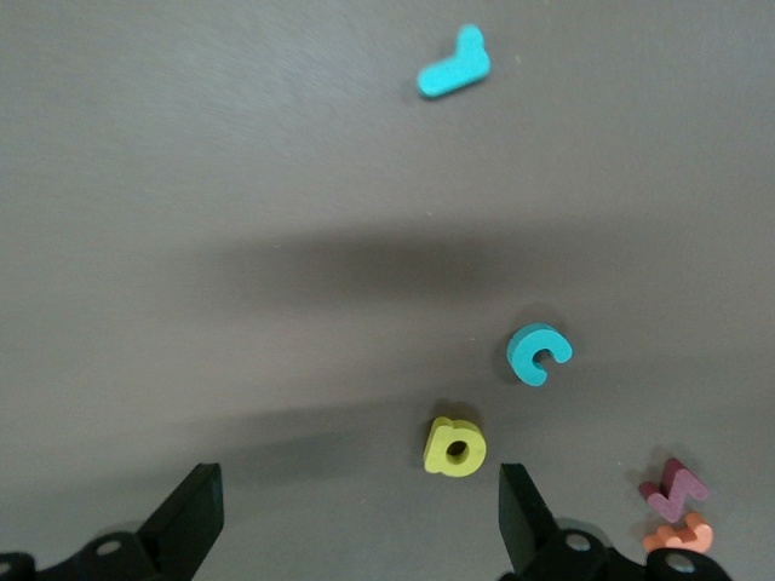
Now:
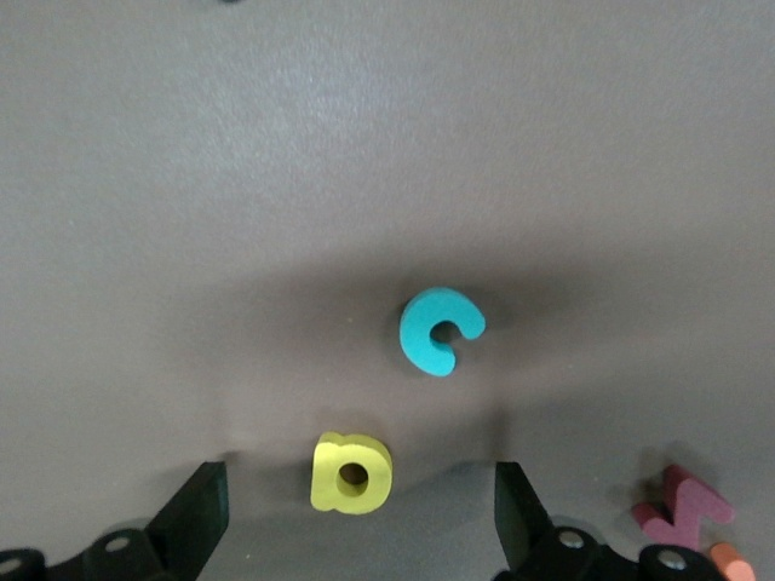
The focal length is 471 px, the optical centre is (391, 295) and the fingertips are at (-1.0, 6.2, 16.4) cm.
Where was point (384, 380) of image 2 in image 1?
[491, 384]
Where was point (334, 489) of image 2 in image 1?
[443, 458]
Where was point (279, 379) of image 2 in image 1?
[412, 376]
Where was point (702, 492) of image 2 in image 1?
[690, 477]
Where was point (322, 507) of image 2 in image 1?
[432, 470]
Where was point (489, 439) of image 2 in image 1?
[557, 432]
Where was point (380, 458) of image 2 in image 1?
[481, 439]
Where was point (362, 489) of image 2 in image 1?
[462, 459]
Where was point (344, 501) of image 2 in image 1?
[448, 467]
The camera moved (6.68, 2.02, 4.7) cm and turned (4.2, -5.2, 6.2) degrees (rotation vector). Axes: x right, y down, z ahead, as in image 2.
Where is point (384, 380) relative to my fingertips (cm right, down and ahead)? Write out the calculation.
Match in image 1: (491, 384)
Lens distortion: small
Without the rotation = (491, 384) rotated by (-4.2, 5.2, -6.2) degrees = (550, 409)
Shift in x = 550 - 384 = 166 px
Pixels from centre = 550 - 391 = 159 px
Depth = (focal length * move right - pixels from centre * move ahead) / shift = (471 * 6.68 - 159 * 4.7) / 166 = (3146.28 - 747.3) / 166 = 2398.98 / 166 = 14.5 cm
Right of the camera = (x - centre x) * depth / focal length = (384 - 391) * 14.5 / 471 = -0.2 cm
Down from the camera = (y - centre y) * depth / focal length = (380 - 295) * 14.5 / 471 = 2.6 cm
From the fingertips = (right, down, depth) - fingertips = (-0.2, 2.6, 14.5) - (-1.0, 6.2, 16.4) = (0.8, -3.6, -1.9) cm
Between the fingers? no
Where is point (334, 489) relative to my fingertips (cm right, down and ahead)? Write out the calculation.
Match in image 1: (443, 458)
Lens distortion: small
Without the rotation = (443, 458) rotated by (-4.2, 5.2, -6.2) degrees = (509, 491)
Shift in x = 509 - 334 = 175 px
Pixels from centre = 509 - 391 = 118 px
Depth = (focal length * move right - pixels from centre * move ahead) / shift = (471 * 6.68 - 118 * 4.7) / 175 = (3146.28 - 554.6) / 175 = 2591.68 / 175 = 14.8 cm
Right of the camera = (x - centre x) * depth / focal length = (334 - 391) * 14.8 / 471 = -1.8 cm
Down from the camera = (y - centre y) * depth / focal length = (489 - 295) * 14.8 / 471 = 6.1 cm
From the fingertips = (right, down, depth) - fingertips = (-1.8, 6.1, 14.8) - (-1.0, 6.2, 16.4) = (-0.8, -0.1, -1.6) cm
Between the fingers? yes
